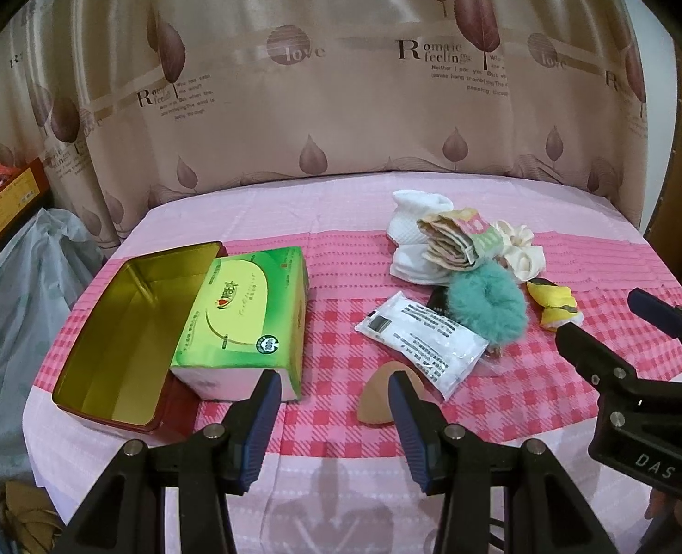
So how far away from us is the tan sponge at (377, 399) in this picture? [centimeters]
18.6 cm.
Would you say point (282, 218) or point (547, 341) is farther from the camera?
Point (282, 218).
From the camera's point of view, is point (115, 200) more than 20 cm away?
Yes.
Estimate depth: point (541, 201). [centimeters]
43.8 cm.
